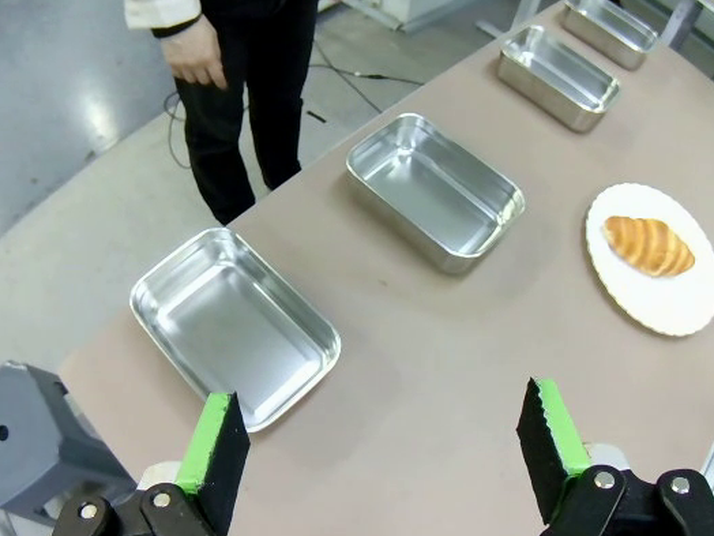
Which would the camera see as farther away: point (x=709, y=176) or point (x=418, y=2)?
Point (x=418, y=2).
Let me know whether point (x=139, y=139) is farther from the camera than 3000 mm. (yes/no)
No.
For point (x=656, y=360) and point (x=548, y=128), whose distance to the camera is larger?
Point (x=548, y=128).
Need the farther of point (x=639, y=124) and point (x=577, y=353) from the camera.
Point (x=639, y=124).
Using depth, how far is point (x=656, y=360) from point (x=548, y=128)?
357 mm.
